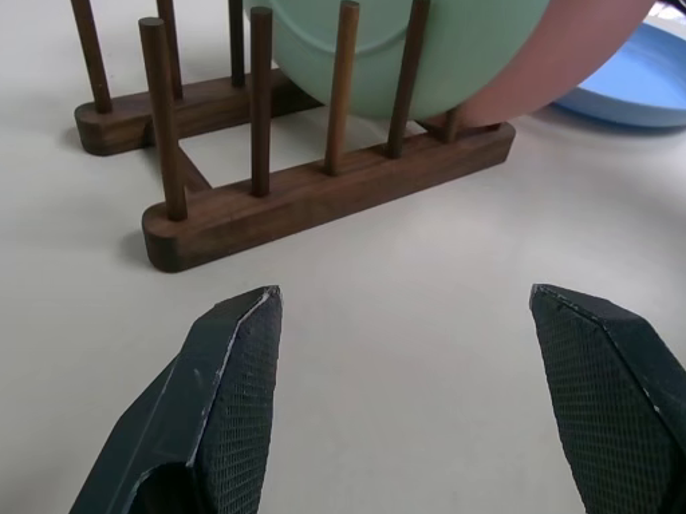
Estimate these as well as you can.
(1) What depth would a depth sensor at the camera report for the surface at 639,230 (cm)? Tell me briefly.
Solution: 28.1 centimeters, roughly.
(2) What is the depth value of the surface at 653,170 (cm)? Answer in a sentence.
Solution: I'd say 33.0 centimeters.
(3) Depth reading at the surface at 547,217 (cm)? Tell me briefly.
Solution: Estimated at 28.1 centimeters.
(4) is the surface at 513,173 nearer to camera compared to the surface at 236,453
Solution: No.
